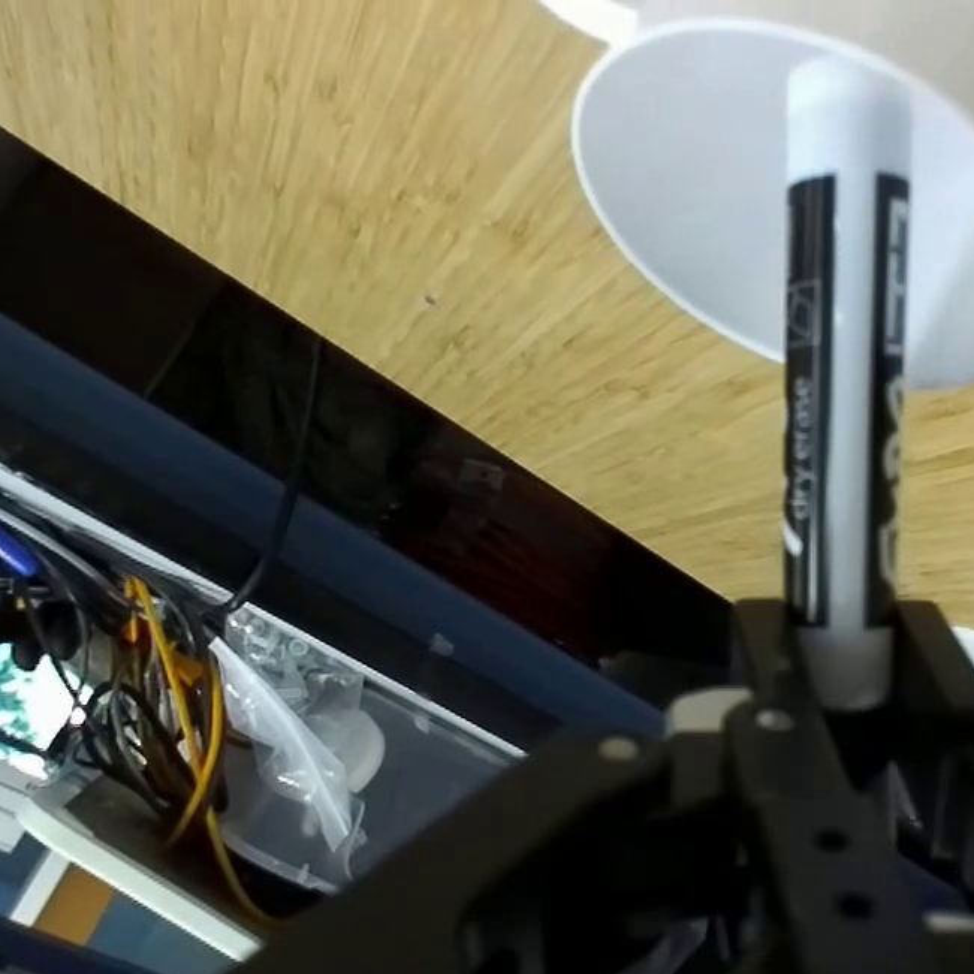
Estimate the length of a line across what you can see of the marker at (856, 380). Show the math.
True size ≈ 1.6 cm
Edges: (788, 380), (903, 381)
Size in pixels = √((903 - 788)² + (381 - 380)²) = 115 px
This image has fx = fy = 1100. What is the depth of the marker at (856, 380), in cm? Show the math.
Distance from the camera = focal length · true size / size in pixels = 1100 · 1.6 / 115 = 15.3 cm
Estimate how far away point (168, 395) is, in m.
1.04
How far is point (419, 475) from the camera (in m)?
1.21
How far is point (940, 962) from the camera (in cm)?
8.1
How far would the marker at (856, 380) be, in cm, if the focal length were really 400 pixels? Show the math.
Distance from the camera = focal length · true size / size in pixels = 400 · 1.6 / 115 = 5.6 cm
